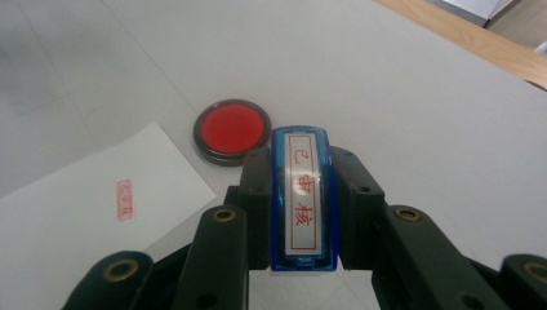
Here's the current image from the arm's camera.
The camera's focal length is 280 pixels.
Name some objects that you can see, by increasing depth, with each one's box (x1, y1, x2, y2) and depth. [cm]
white paper sheet: [0, 124, 214, 310], 22.6 cm
red ink pad: [194, 99, 271, 167], 24.8 cm

